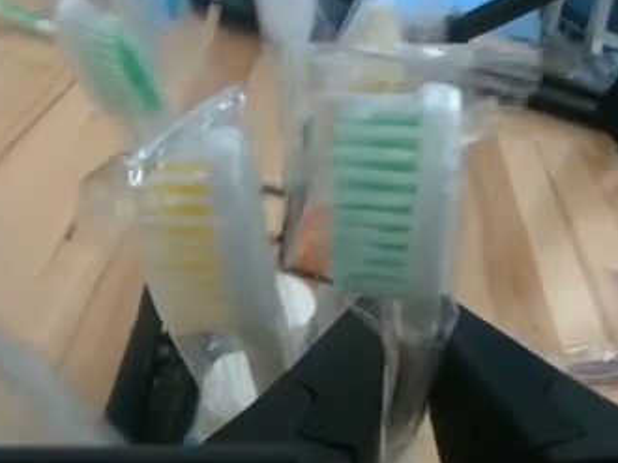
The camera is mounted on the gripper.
<question>Would pulling the yellow brush at <184, 227> toward the green brush at <377, 192> mean dragging it to the right in the image?</question>
<answer>Yes</answer>
<question>If the camera were centred on the green brush at <377, 192> and should pan to centre the yellow brush at <184, 227>, which pan direction would be an error, left or right?</question>
<answer>Right</answer>
